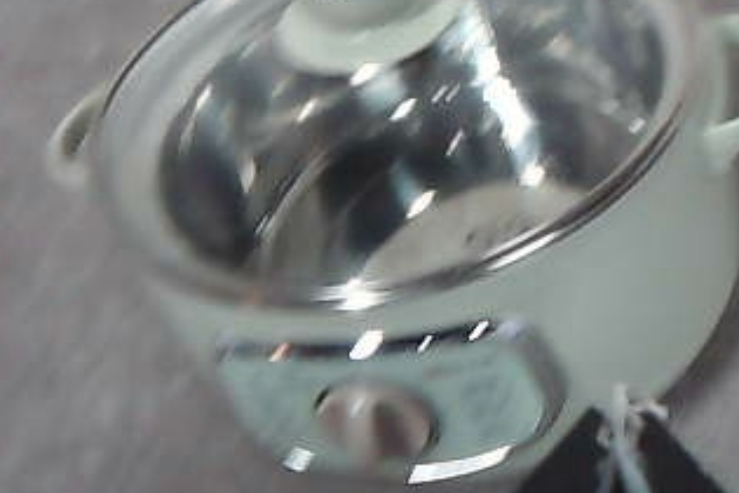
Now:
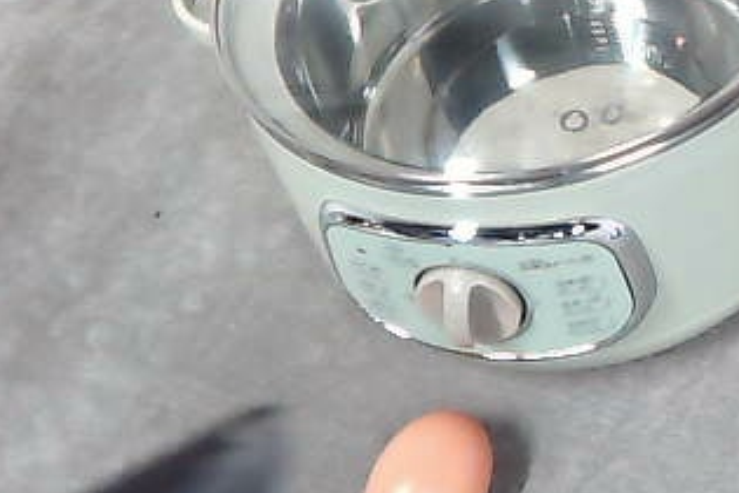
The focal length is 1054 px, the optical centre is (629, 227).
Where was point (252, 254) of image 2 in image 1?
[151, 411]
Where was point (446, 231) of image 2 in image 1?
[346, 350]
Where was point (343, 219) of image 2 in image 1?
[238, 350]
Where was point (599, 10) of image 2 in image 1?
[489, 131]
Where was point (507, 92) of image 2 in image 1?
[407, 219]
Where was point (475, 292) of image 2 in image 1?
[379, 407]
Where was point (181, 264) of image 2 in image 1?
[77, 429]
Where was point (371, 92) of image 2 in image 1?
[266, 228]
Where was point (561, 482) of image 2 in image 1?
out of view
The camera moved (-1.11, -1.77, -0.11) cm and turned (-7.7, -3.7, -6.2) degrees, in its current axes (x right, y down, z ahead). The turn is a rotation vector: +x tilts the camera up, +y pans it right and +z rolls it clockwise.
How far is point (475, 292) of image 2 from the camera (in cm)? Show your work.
Match in image 1: (379, 407)
Lens distortion: small
Corrected for the turn = (379, 407) rotated by (7.7, 3.7, 6.2) degrees = (443, 239)
Shift in y = 239 - 292 = -53 px
Pixels from centre = 239 - 227 = 12 px
Depth = (focal length * move down - pixels from centre * move ahead) / shift = (1054 * (-1.77) - 12 * (-0.11)) / (-53) = (-1865.58 - (-1.32)) / (-53) = -1864.26 / (-53) = 35.2 cm
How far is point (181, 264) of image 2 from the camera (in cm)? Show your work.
Match in image 1: (77, 429)
Lens distortion: small
Corrected for the turn = (77, 429) rotated by (7.7, 3.7, 6.2) degrees = (157, 227)
Shift in y = 227 - 264 = -37 px
Pixels from centre = 227 - 227 = 0 px
Depth = (focal length * move down - pixels from centre * move ahead) / shift = (1054 * (-1.77) - 0 * (-0.11)) / (-37) = (-1865.58 - 0) / (-37) = -1865.58 / (-37) = 50.4 cm
